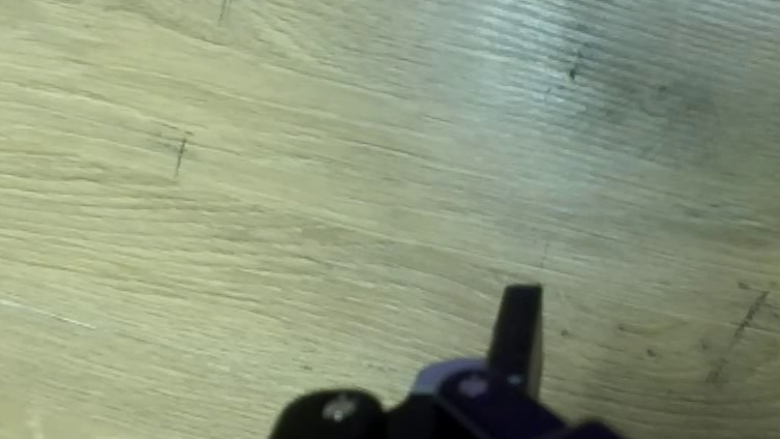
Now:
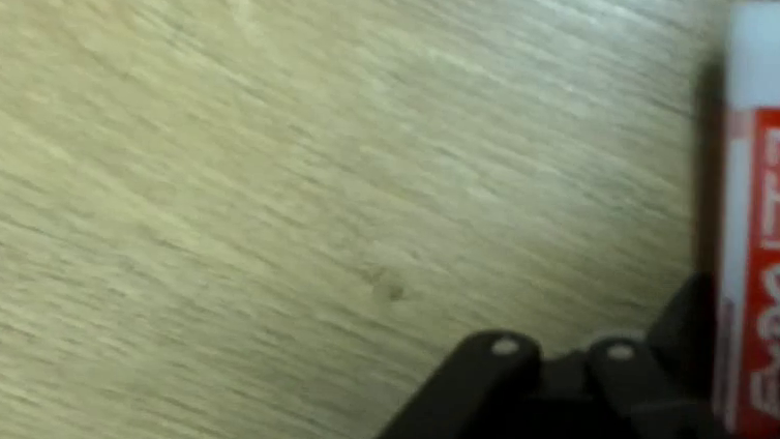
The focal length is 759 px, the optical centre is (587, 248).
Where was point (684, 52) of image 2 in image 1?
[261, 438]
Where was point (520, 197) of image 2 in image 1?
out of view
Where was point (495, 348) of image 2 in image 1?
on the gripper
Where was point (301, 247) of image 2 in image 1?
out of view
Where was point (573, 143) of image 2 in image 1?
out of view
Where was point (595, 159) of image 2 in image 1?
out of view
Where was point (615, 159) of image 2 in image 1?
out of view
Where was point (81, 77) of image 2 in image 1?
out of view
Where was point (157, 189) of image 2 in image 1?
out of view
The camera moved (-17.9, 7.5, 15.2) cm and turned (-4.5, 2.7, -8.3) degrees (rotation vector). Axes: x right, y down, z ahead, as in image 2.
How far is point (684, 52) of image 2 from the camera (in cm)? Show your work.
Same point in image 1: (261, 438)
Lens distortion: small
Corrected for the turn = (261, 438) rotated by (4.5, -2.7, 8.3) degrees = (203, 328)
Shift in x = 203 - 684 = -481 px
Pixels from centre = 203 - 587 = -384 px
Depth = (focal length * move right - pixels from centre * move ahead) / shift = (759 * (-17.9) - (-384) * 15.2) / (-481) = (-13586.1 - (-5836.8)) / (-481) = -7749.3 / (-481) = 16.1 cm
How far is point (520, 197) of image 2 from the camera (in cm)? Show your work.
Same point in image 1: out of view, so can't triangulate
Estimated depth ~ 16.5 cm
